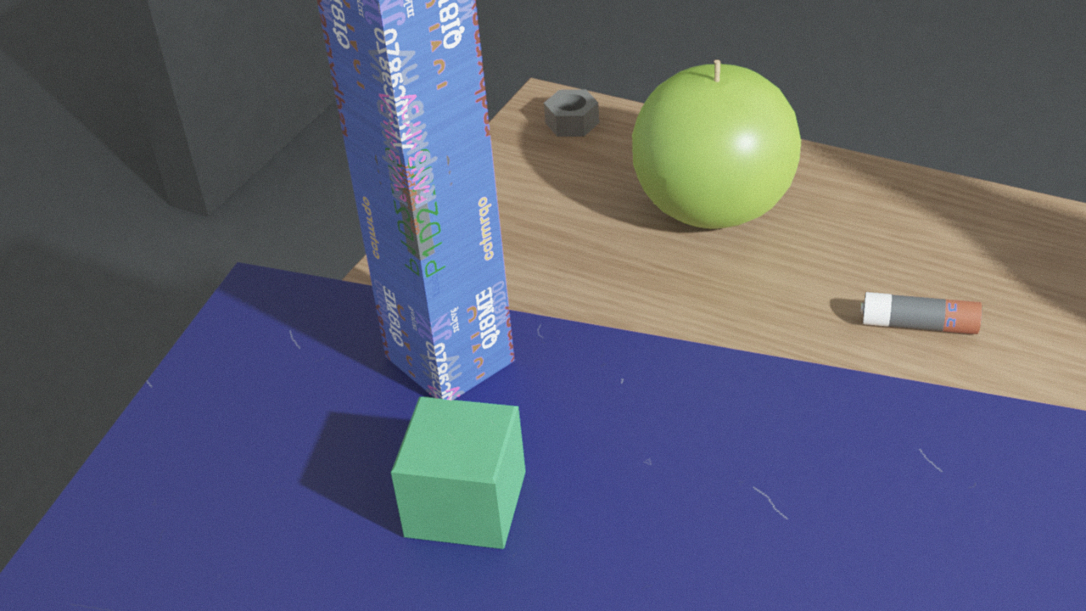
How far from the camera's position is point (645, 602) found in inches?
20.25

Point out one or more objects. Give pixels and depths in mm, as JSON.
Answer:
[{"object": "block", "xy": [460, 472], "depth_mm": 515}, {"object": "nut", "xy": [571, 113], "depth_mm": 740}]

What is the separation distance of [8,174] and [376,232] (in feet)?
5.268

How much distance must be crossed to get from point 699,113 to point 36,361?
4.173ft

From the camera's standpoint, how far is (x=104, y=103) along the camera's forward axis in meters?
2.125

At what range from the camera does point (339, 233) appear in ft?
6.043

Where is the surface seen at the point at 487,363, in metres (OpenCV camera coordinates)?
(-0.024, 0.025, 0.603)

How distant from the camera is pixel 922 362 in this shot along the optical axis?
60.1 centimetres

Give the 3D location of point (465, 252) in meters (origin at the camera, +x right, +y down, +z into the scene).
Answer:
(-0.031, -0.021, 0.559)

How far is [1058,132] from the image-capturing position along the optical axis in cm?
190.7

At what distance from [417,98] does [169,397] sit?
0.201 m

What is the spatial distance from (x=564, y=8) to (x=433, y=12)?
1.809 metres

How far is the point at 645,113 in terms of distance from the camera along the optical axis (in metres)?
0.655

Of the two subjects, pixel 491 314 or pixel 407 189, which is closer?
pixel 407 189

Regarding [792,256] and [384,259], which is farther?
[792,256]

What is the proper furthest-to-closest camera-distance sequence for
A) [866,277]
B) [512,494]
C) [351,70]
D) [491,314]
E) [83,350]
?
[83,350], [866,277], [491,314], [512,494], [351,70]

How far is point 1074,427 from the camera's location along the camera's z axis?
565 millimetres

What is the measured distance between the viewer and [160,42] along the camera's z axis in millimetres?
1708
